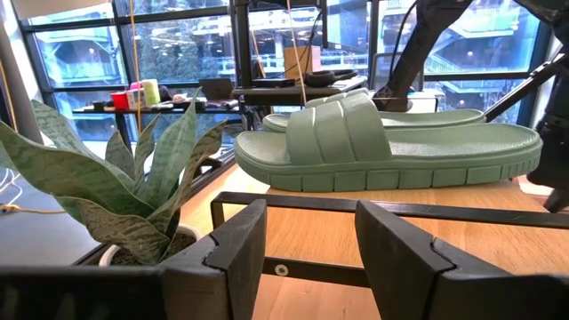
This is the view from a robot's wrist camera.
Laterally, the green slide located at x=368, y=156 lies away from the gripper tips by six centimetres right.
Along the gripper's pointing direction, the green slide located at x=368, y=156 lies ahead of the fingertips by fourteen centimetres.
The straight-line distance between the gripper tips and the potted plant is nineteen centimetres.
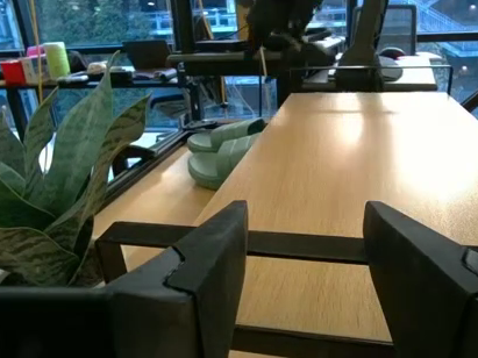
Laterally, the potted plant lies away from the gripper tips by seventeen centimetres left.
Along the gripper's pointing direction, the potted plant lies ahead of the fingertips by ten centimetres.
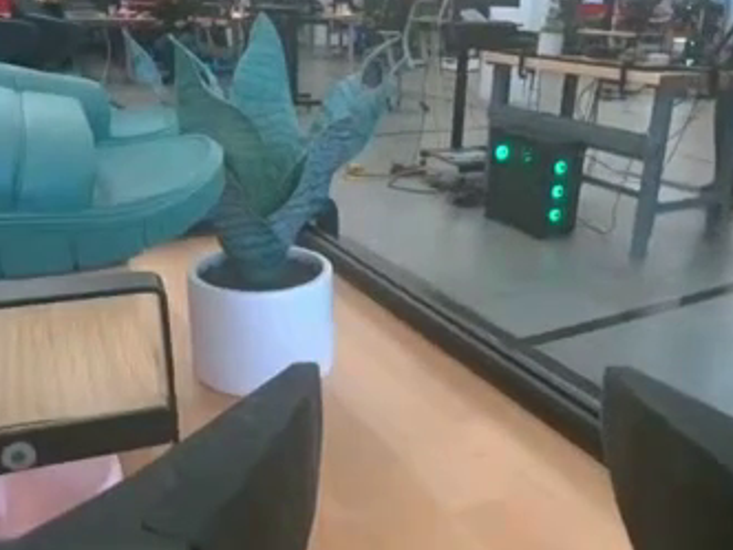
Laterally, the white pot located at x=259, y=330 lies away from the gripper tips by ten centimetres left.
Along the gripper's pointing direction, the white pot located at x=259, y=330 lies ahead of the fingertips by thirty-two centimetres.
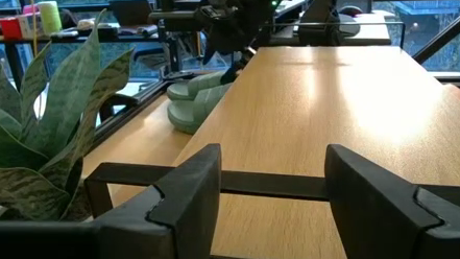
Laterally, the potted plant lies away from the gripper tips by seventeen centimetres left.
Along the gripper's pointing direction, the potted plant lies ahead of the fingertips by ten centimetres.
